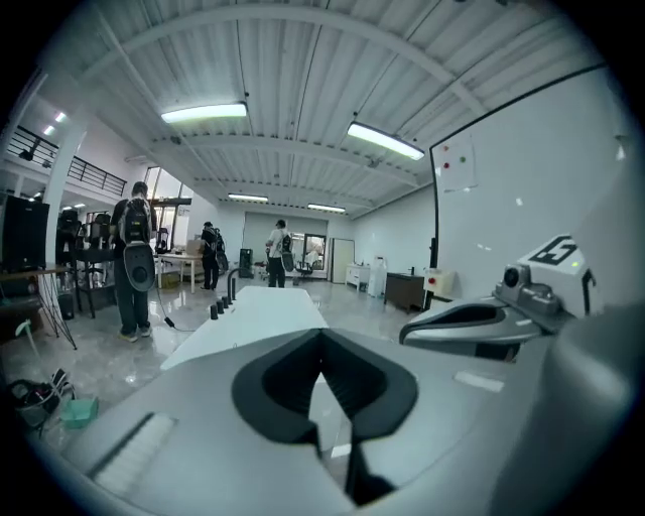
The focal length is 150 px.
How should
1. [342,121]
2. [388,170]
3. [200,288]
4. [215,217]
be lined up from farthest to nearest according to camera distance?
[215,217] → [200,288] → [388,170] → [342,121]

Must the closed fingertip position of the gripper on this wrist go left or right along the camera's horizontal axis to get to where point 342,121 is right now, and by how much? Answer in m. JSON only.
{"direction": "right", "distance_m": 0.263}

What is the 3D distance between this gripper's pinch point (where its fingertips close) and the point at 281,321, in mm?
901

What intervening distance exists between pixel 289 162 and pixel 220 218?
3546 millimetres

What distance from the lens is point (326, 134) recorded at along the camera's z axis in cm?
189.3

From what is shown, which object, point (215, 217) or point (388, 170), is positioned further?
point (215, 217)

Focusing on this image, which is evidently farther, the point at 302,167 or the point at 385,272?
the point at 385,272

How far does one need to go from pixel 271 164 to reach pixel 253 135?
0.915 m

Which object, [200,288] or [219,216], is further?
[219,216]

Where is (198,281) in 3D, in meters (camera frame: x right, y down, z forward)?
(-3.326, 0.610, 3.418)

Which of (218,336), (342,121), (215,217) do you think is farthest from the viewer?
(215,217)

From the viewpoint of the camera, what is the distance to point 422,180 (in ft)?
8.411

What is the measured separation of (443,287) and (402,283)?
8.322 ft

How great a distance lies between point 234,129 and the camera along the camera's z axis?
170.8 cm

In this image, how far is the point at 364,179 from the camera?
317.7 cm

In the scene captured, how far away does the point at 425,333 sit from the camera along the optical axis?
0.292 feet

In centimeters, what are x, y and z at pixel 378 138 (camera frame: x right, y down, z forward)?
(68.6, -146.4, 149.9)

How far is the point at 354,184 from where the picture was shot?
346.8cm

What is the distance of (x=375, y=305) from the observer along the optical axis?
122.75 inches

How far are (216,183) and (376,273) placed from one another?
5.012 metres

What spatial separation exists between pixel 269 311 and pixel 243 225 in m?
4.722

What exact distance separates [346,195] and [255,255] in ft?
11.633

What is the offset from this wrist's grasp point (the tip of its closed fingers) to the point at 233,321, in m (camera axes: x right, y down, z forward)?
(-0.530, 0.320, 0.679)

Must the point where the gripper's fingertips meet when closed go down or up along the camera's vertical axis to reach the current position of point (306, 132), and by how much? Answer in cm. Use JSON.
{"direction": "up", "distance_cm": 193.2}

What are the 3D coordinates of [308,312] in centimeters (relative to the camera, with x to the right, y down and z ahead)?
(-9.6, 40.4, 109.8)

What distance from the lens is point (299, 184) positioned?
3700 mm

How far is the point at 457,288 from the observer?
553mm
